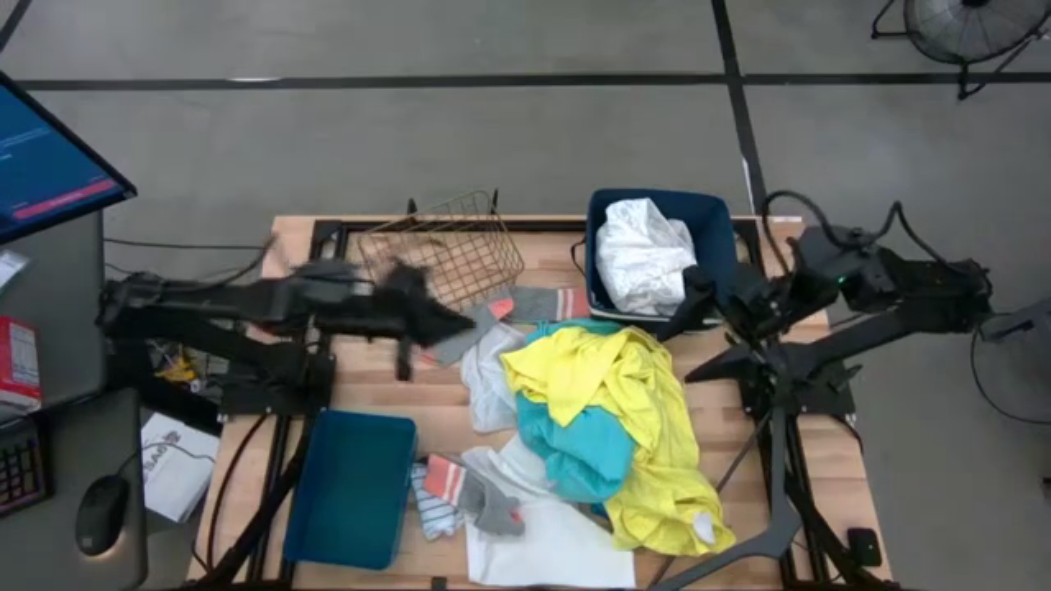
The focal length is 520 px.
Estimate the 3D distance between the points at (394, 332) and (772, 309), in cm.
45.3
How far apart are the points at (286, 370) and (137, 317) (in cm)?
24.9
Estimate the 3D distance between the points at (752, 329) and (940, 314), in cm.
36.1
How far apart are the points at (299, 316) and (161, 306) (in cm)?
19.1
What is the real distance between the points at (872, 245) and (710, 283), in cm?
17.0
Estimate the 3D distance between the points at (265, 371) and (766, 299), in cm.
78.2
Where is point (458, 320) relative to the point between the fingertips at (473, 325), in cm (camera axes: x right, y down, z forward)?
-1.9, -0.7, -1.0
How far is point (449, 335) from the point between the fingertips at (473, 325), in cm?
3.6
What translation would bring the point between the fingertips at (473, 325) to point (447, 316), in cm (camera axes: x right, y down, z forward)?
-3.5, -1.4, -0.7
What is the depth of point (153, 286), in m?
0.678
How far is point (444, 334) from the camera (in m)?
0.712
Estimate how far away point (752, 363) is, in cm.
55.1
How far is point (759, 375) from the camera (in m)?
0.568
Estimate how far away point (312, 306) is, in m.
0.622
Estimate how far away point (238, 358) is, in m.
0.853
